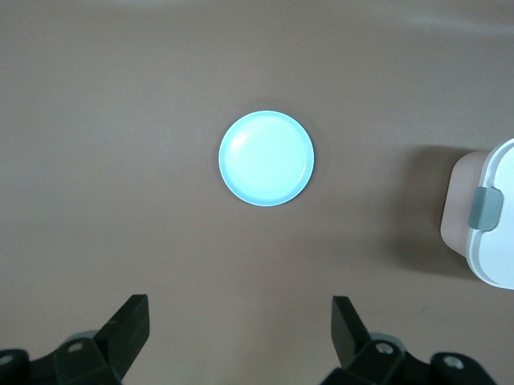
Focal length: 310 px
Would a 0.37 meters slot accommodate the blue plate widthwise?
yep

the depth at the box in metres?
0.47 meters

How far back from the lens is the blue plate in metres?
0.62 meters

